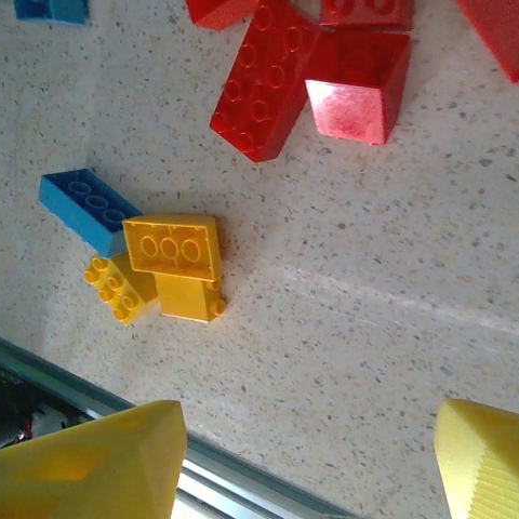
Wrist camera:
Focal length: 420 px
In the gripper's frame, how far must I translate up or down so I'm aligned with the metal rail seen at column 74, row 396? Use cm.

down by 21.8

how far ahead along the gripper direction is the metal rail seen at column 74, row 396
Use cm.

23.3

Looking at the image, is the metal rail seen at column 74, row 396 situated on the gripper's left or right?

left

